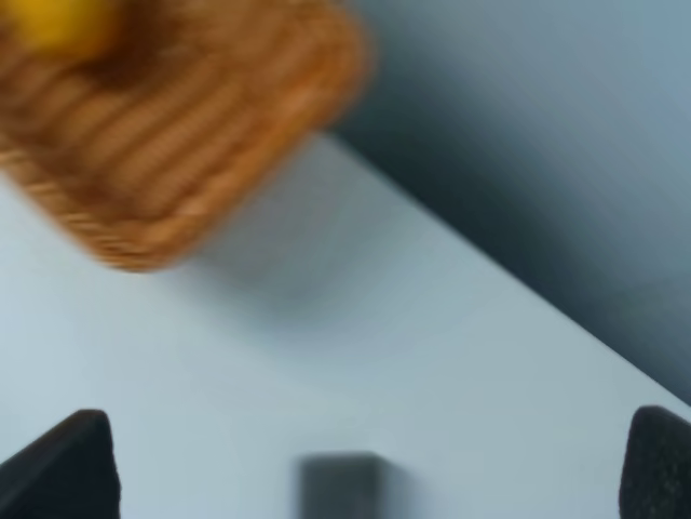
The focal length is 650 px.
Query: Tell me if point (251, 213) is nearer to the camera than 100 centimetres.
Result: Yes.
Query: Can you tell how far point (534, 51) is from the camera?
Result: Around 43.4 centimetres.
Query: Estimate the distance between the camera and point (116, 25).
Result: Around 45.3 centimetres.
Query: Is point (282, 457) more than 34 centimetres from where the picture was taken?
Result: Yes.
Query: Where along the depth axis is point (126, 353), counting from the camera?
Result: Around 43.4 centimetres.
